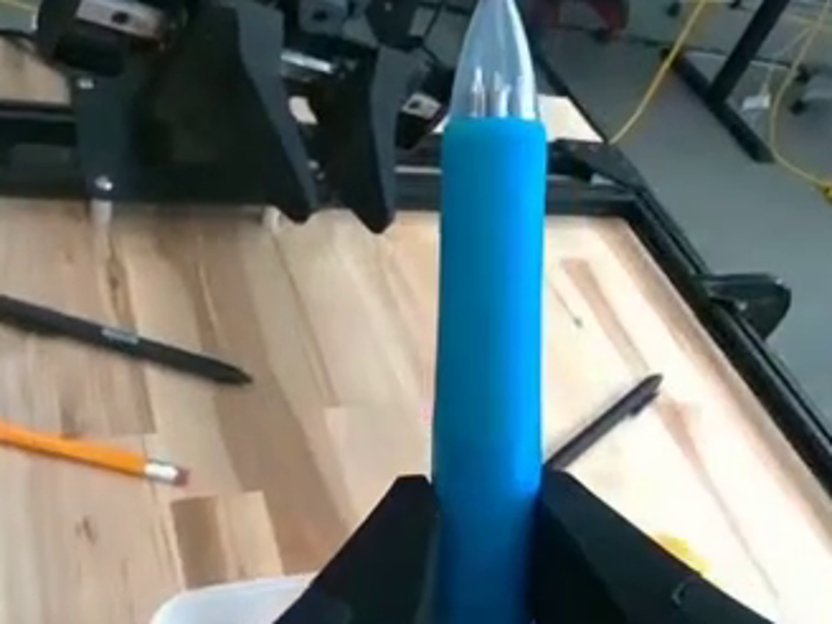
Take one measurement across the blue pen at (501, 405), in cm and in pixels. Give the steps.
Physical size ≈ 1.2 cm
Endpoints: (435, 405), (539, 406)
Size in the image = √((539 - 435)² + (406 - 405)²) = 104 px
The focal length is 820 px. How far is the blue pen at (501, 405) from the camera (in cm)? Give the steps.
Distance = focal length · physical size / size in the image = 820 · 1.2 / 104 = 9.5 cm
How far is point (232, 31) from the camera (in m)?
0.28
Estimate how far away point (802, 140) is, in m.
3.32
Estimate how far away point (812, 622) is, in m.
0.45
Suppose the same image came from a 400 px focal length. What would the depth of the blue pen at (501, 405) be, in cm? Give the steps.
Distance = focal length · physical size / size in the image = 400 · 1.2 / 104 = 4.6 cm
